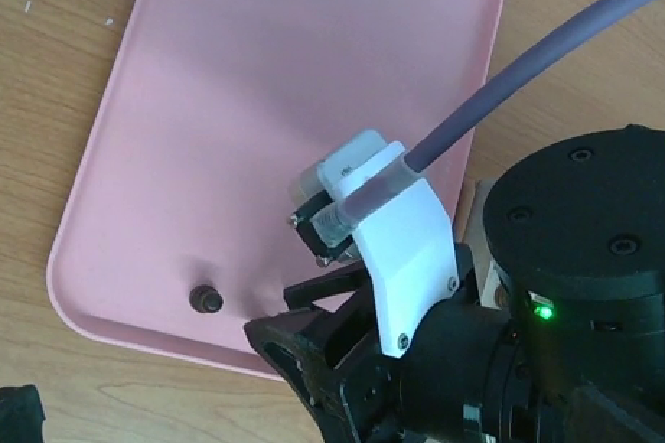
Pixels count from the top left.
Find the left/right offset of the pink tray at (310, 12) relative to the tips of the gripper. Answer: Right: 4 millimeters
